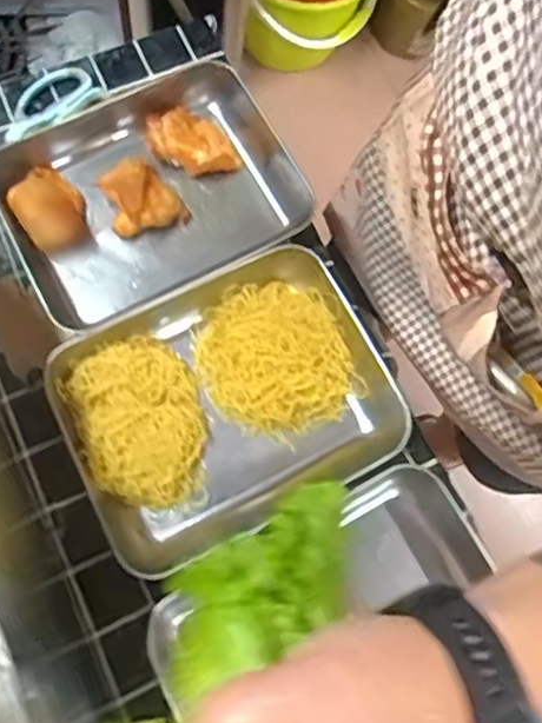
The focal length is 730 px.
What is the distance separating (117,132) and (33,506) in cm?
34.5

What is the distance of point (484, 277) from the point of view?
470 millimetres

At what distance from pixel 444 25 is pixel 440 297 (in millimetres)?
211

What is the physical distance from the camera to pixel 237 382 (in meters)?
0.62

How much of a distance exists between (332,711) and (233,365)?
15.27 inches

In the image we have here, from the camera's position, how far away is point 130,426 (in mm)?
589

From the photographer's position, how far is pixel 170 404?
1.976ft

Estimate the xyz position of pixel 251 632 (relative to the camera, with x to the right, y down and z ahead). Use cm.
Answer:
(-0.8, 9.9, 28.5)

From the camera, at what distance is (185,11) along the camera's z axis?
142.2 cm

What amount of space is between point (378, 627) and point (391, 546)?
1.904 ft

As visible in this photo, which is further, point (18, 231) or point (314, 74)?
point (314, 74)

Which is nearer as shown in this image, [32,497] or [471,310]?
[471,310]

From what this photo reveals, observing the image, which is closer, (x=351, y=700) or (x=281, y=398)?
(x=351, y=700)

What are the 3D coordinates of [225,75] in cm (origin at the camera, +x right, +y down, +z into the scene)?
(-4.4, -27.8, 68.4)

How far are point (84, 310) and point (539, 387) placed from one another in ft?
1.23

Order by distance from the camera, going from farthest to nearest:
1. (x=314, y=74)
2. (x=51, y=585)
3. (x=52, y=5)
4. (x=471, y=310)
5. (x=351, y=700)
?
(x=314, y=74)
(x=52, y=5)
(x=51, y=585)
(x=471, y=310)
(x=351, y=700)

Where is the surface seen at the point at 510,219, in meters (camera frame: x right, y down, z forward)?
(0.122, -0.073, 0.378)

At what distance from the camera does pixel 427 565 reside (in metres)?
0.84

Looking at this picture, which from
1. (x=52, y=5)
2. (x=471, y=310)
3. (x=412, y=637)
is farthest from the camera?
(x=52, y=5)

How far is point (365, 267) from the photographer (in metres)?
0.74

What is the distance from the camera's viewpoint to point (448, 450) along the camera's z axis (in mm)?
1148

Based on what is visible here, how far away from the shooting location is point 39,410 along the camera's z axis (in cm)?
61.8

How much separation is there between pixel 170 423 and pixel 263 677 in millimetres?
335
